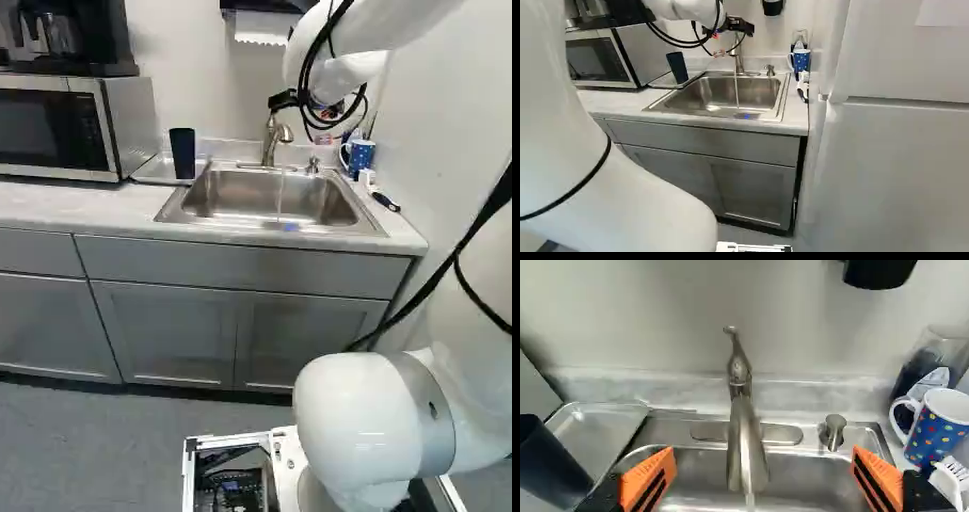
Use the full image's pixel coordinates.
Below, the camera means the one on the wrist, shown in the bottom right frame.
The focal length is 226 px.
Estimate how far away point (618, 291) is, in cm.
44.3
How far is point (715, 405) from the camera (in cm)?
58.5
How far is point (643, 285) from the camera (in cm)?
43.0
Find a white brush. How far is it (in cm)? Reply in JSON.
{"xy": [956, 473], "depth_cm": 38.7}
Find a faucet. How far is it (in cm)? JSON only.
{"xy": [745, 438], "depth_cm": 26.5}
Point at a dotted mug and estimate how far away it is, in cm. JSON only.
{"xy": [941, 425], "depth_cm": 36.2}
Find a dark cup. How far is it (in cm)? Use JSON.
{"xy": [531, 460], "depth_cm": 32.1}
